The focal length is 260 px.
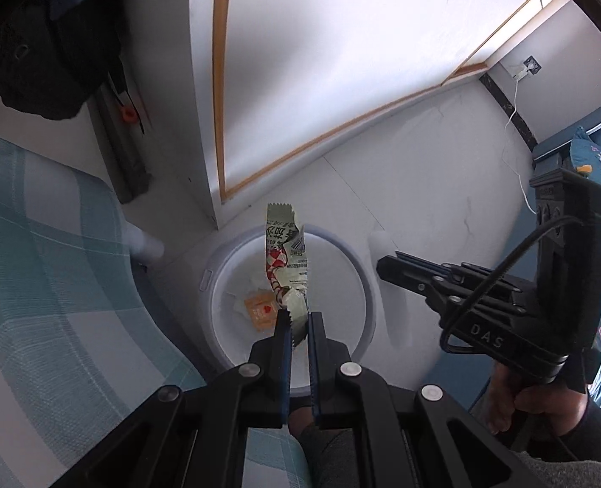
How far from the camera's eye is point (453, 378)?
1.542ft

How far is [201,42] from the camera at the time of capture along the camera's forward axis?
0.389 feet

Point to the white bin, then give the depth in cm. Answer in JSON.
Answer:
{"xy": [366, 280], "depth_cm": 29.5}

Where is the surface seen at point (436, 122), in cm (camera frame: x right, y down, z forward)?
(47.3, -43.0, 75.2)

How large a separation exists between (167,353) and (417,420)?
0.225 meters

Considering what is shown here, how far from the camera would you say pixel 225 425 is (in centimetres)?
5.1

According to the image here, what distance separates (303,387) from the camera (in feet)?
0.827

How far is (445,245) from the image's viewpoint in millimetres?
633

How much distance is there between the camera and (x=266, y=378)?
0.247 feet

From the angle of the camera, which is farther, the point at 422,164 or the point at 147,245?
the point at 422,164

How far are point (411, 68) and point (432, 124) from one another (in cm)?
41.9

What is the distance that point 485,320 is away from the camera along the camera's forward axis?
0.091 metres

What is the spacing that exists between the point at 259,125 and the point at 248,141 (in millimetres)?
25

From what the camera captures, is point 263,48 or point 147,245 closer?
point 263,48

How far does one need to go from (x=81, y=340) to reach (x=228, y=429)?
0.373 feet

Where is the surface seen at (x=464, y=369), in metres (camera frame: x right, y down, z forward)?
(0.379, 0.284, 0.464)

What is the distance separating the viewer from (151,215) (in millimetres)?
470

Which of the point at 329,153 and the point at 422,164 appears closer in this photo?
the point at 329,153
